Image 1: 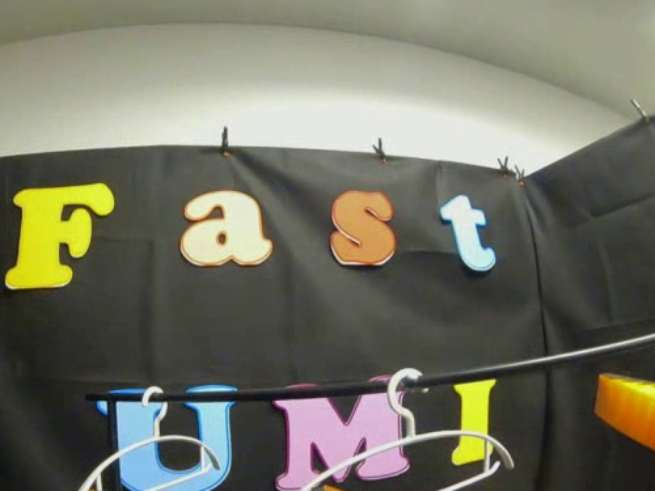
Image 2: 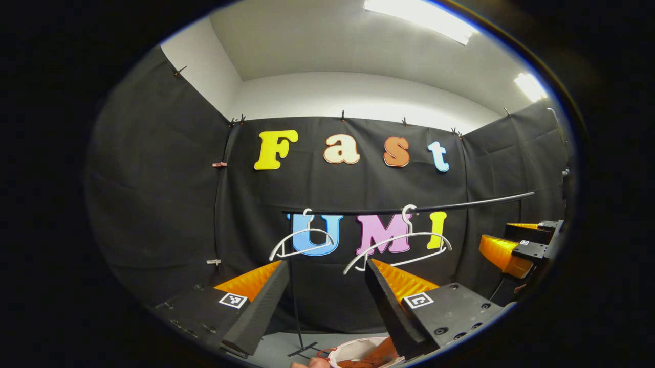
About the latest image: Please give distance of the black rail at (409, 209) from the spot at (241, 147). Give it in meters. 1.12 m
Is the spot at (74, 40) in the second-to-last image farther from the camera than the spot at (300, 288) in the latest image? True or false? true
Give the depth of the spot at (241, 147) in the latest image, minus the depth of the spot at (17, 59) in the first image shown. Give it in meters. -0.68 m
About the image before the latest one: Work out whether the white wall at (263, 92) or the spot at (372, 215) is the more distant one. the white wall at (263, 92)
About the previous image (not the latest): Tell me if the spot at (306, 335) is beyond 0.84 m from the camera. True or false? true
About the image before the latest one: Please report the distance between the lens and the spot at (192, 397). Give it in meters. 0.56 m
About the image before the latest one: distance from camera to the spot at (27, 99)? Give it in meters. 1.63 m
